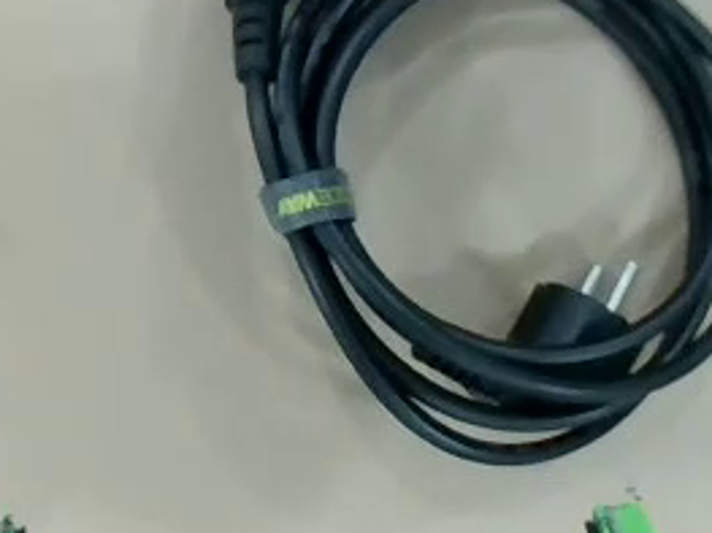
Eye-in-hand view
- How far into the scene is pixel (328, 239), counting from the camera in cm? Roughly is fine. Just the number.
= 24
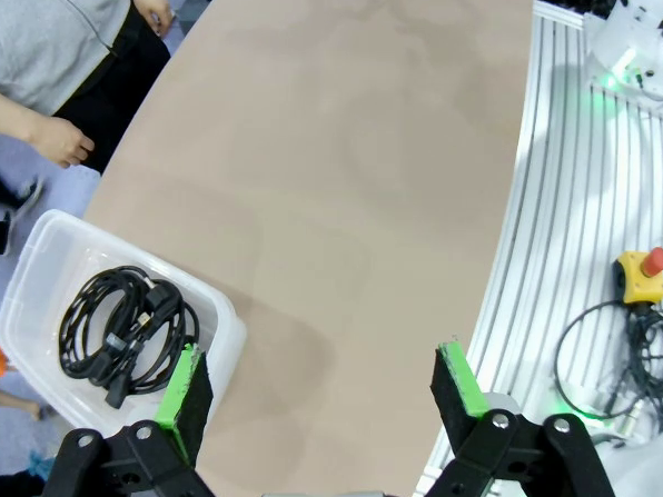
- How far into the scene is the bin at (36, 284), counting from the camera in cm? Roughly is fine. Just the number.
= 45
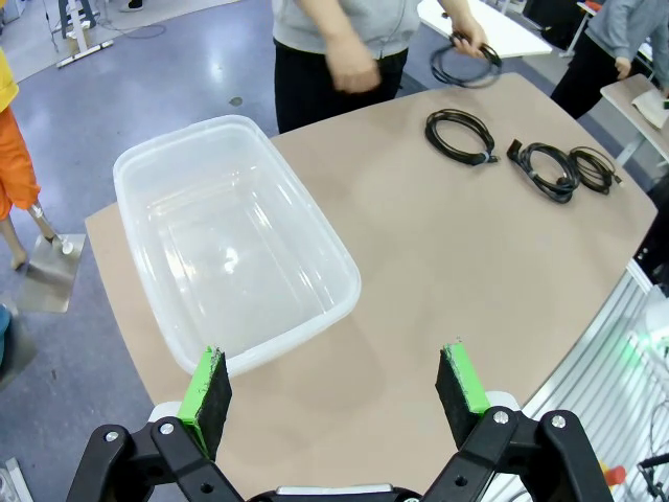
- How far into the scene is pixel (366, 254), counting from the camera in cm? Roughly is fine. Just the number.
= 56
